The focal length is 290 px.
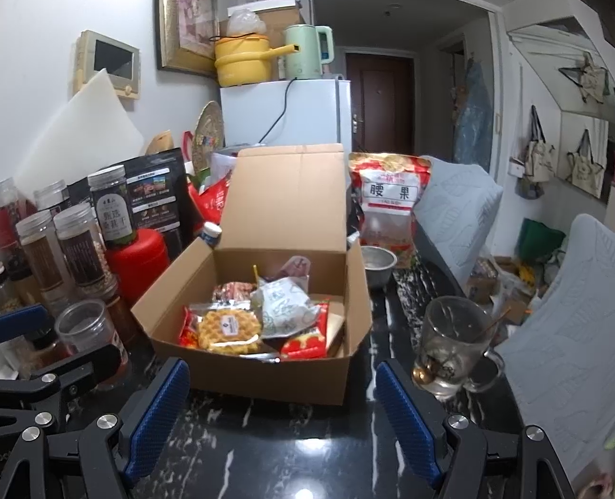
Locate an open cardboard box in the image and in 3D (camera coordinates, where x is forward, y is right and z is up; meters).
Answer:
(270, 386), at (0.303, -0.040, -0.154)

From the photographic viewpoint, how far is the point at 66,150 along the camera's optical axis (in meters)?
0.395

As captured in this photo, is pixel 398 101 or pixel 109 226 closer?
pixel 109 226

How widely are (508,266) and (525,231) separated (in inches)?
11.97

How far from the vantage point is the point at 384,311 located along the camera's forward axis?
481mm

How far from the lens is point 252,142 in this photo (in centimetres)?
111.1

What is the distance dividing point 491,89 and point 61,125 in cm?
232.1

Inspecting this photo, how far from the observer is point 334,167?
564 mm

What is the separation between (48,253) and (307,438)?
1.337 feet

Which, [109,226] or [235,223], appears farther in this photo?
[235,223]

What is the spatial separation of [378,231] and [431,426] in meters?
0.529

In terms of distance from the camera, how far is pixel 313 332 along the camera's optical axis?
1.162 feet

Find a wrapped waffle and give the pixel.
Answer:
(230, 329)

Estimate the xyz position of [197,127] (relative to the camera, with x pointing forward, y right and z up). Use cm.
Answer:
(66.8, -27.3, 32.0)

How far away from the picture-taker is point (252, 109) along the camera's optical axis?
1048mm

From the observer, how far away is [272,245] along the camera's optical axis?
0.498m

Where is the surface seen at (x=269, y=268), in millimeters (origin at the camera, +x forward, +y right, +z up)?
(509, -66, -32)

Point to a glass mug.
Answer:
[453,346]

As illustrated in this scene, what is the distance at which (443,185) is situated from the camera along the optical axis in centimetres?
83.9

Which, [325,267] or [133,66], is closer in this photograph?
[325,267]

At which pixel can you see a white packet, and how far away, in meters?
(284,306), 0.360 meters
